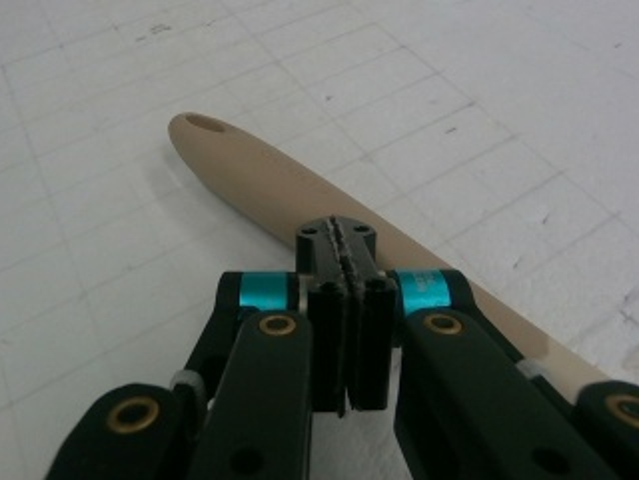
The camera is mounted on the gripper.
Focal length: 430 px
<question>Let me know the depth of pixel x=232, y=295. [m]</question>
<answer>0.080 m</answer>
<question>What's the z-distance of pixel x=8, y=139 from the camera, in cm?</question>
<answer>14.2 cm</answer>
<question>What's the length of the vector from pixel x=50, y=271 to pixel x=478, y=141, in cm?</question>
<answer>13.9 cm</answer>
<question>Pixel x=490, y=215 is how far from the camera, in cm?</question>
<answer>13.3 cm</answer>
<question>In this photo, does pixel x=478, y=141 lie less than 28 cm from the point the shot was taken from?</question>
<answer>yes</answer>
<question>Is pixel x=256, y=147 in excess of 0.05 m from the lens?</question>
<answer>yes</answer>
